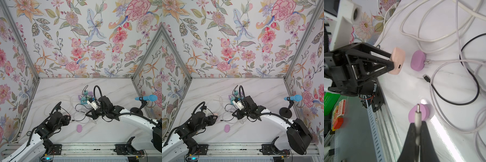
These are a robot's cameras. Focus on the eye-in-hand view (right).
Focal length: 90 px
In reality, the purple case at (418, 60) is 42 millimetres wide.
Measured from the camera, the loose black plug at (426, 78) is 257 millimetres away.
